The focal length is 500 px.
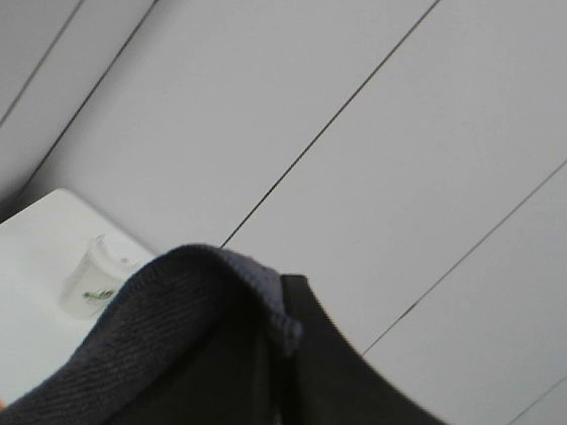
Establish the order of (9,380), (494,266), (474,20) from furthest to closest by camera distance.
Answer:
(494,266)
(474,20)
(9,380)

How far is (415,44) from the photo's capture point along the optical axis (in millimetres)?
923

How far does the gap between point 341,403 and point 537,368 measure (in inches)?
51.76

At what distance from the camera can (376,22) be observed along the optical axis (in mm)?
909

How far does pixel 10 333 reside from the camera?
0.690m

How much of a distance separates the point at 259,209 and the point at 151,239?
24.5 centimetres

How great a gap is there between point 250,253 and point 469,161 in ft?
1.607

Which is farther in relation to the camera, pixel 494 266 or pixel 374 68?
pixel 494 266

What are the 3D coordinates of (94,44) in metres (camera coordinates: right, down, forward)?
(-0.312, -0.277, 0.808)

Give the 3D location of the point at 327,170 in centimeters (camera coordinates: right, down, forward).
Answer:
(9.1, -8.7, 101.3)

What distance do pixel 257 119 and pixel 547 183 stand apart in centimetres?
60.2

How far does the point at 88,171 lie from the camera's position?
3.355 ft

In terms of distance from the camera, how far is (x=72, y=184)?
1.032 m

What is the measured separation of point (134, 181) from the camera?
3.378 feet

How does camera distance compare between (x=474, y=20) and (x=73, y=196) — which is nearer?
(x=474, y=20)

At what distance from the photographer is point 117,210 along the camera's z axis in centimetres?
105.3

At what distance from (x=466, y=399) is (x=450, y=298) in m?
0.281

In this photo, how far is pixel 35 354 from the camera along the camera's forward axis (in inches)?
27.34

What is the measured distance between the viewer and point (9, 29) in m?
0.563

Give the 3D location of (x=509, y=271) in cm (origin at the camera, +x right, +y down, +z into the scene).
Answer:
(48.7, 12.5, 110.3)

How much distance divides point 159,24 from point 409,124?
51.8cm

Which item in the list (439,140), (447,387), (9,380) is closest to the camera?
(9,380)

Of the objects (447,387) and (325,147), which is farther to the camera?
(447,387)
